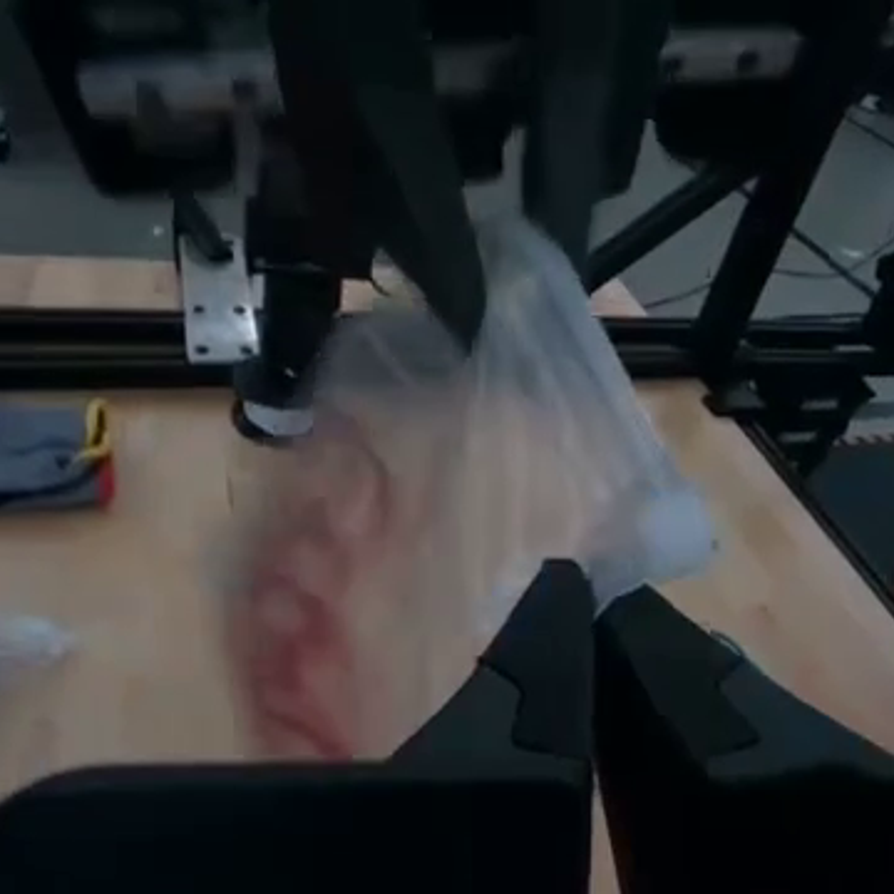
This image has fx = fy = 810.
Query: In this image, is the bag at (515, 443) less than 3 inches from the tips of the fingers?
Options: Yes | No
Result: Yes
